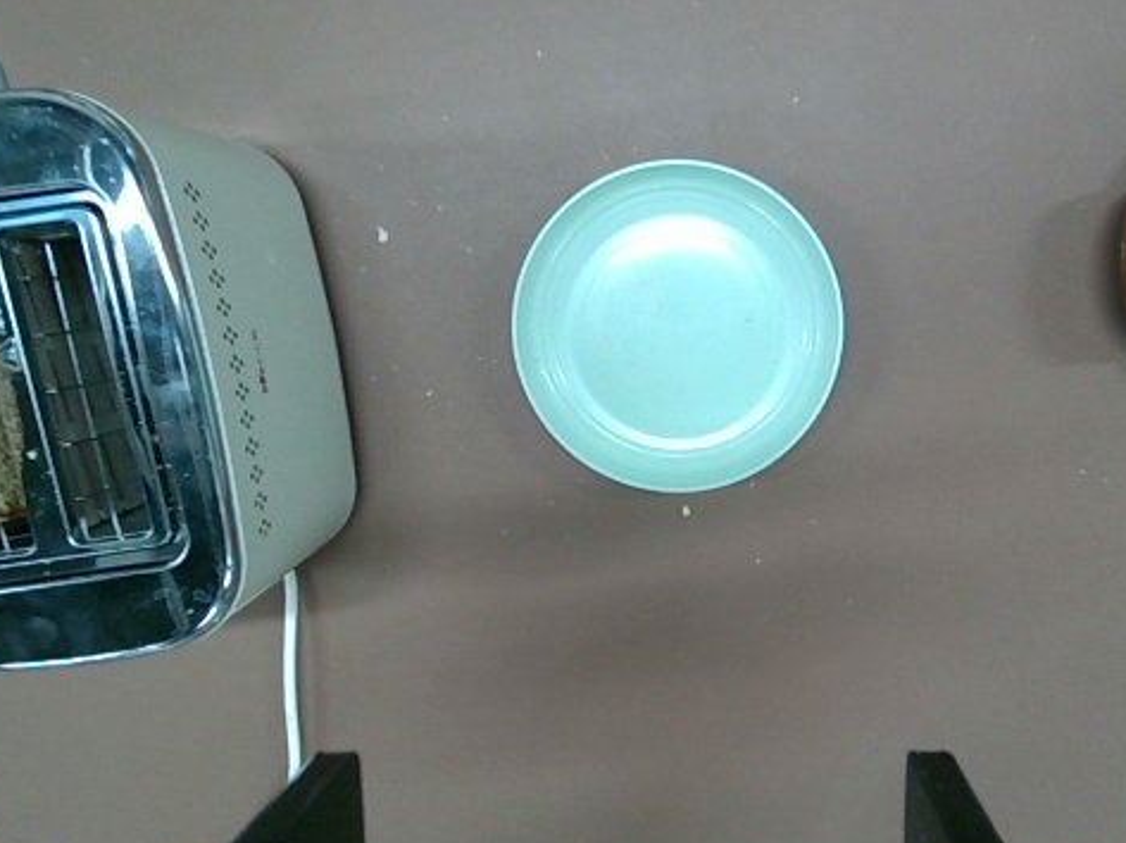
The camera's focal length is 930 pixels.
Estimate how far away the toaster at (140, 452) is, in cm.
40.9
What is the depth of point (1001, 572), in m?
0.609
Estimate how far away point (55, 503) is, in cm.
40.0
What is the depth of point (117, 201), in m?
0.380
